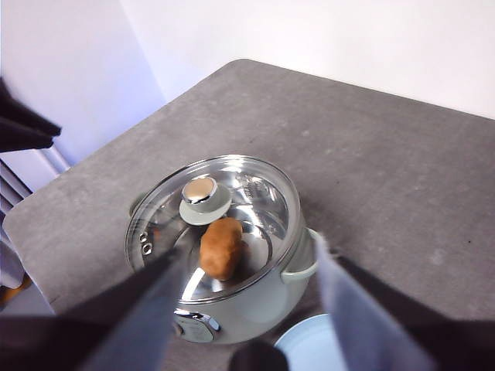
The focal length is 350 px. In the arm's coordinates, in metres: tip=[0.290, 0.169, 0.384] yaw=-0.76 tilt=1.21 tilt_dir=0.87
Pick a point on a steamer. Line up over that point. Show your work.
Steamer: pixel (254, 308)
Where the gripper would land: below the picture
Error right in the picture ~ -0.039 m
Error up in the picture ~ 0.125 m
Picture right, in the arm's axes = (cos(yaw), sin(yaw)) = (cos(-0.76), sin(-0.76)) = (0.725, -0.689)
Picture up, in the arm's axes = (-sin(yaw), cos(yaw)) = (0.689, 0.725)
Move = error right * picture right + error up * picture up = -0.039 * (0.725, -0.689) + 0.125 * (0.689, 0.725) = (0.058, 0.117) m
New position = tip + move = (0.290, 0.169) + (0.058, 0.117) = (0.348, 0.286) m
Distance to move = sqrt(0.058**2 + 0.117**2) = 0.131 m
Lined up before the move (within 0.02 m)? 0.131 >= 0.02, so no
